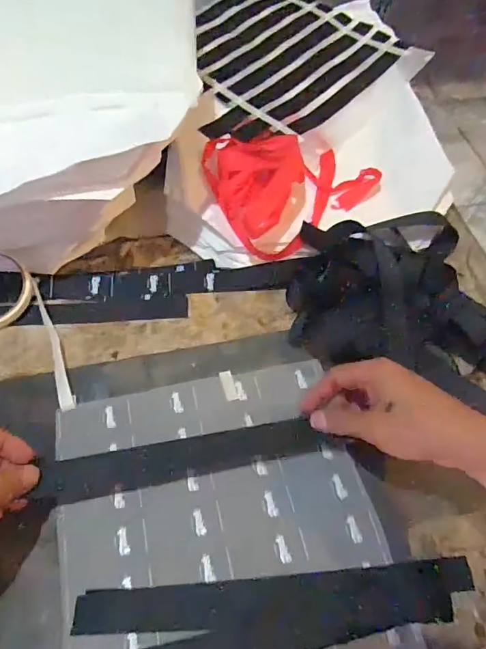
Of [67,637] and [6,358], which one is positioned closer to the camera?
[67,637]

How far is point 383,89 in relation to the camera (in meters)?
0.64

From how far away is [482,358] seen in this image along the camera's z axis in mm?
476

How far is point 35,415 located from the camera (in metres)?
0.42

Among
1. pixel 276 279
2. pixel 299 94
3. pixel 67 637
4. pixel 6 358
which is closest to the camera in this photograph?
pixel 67 637

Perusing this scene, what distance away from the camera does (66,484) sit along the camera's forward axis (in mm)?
390

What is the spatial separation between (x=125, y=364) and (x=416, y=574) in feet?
1.04

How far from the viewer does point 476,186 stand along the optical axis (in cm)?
116.5

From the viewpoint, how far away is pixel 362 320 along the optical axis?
482mm

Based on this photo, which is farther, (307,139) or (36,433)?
(307,139)

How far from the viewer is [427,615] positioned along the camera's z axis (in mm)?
356

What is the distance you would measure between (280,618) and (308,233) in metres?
0.37

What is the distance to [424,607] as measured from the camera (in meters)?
0.36

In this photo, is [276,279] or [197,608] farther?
[276,279]

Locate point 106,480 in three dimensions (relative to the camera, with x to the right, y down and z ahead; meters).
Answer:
(-0.118, 0.134, 0.395)

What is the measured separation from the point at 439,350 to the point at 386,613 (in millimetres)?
250

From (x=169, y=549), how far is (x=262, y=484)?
0.09 m

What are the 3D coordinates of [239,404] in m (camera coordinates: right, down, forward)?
(-0.003, 0.077, 0.441)

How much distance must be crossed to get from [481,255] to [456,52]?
114.0 centimetres

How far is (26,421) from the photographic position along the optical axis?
41.4 centimetres

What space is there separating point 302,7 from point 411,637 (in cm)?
82.4

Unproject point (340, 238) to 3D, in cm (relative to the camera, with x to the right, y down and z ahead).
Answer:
(11.0, -9.7, 51.6)

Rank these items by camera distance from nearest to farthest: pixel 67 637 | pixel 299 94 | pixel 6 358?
pixel 67 637 < pixel 6 358 < pixel 299 94
